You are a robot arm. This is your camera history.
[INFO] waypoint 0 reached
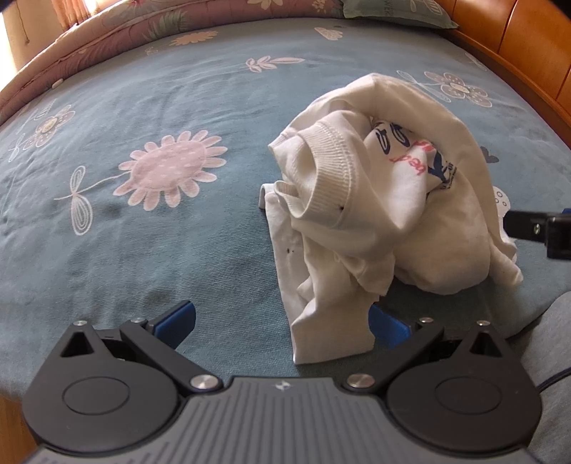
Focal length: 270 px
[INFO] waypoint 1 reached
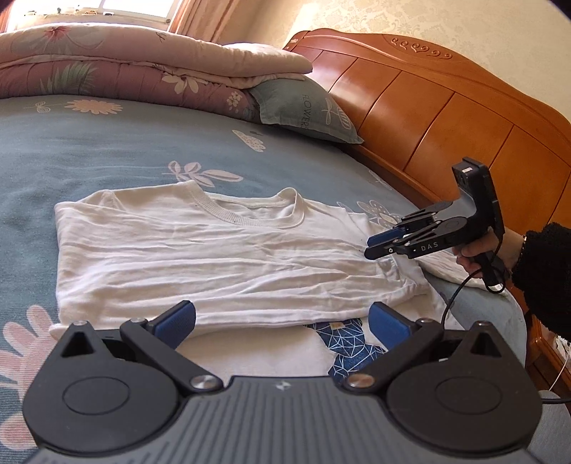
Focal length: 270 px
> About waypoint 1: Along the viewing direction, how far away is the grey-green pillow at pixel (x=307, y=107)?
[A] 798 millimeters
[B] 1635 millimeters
[A] 798 millimeters
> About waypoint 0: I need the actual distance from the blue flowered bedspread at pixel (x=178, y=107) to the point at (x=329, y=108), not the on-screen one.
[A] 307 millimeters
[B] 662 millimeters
[A] 307 millimeters
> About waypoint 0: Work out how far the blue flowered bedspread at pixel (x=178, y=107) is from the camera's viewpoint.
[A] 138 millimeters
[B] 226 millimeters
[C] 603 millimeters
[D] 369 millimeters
[D] 369 millimeters
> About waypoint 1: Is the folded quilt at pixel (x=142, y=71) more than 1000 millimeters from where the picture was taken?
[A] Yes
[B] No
[B] No
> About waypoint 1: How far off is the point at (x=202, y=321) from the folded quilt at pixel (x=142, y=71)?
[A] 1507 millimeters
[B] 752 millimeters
[B] 752 millimeters
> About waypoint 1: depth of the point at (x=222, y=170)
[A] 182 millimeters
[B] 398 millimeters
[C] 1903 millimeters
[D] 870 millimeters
[B] 398 millimeters
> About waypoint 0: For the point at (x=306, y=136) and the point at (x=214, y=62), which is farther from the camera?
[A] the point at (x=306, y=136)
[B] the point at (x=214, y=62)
[B] the point at (x=214, y=62)
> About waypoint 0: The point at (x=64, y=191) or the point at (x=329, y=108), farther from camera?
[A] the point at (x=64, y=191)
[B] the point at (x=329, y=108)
[A] the point at (x=64, y=191)
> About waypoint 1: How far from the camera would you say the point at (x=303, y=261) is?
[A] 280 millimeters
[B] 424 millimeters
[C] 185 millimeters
[A] 280 millimeters
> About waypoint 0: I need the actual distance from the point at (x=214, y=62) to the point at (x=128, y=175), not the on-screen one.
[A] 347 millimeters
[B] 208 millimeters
[A] 347 millimeters
